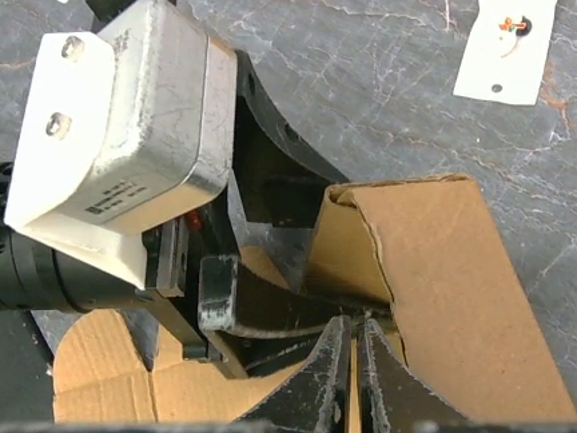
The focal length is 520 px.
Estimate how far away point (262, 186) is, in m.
0.225
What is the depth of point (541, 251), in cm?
25.3
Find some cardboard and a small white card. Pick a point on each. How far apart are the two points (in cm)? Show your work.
Cardboard: at (408, 243), depth: about 17.0 cm
Small white card: at (500, 67), depth: about 28.8 cm
Offset across the image: about 12.0 cm
Depth offset = 28.8 - 17.0 = 11.8 cm
Distance = sqrt(offset across the image^2 + depth offset^2) = sqrt(12.0^2 + 11.8^2) = 16.8 cm
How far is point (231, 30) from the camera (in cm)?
33.5
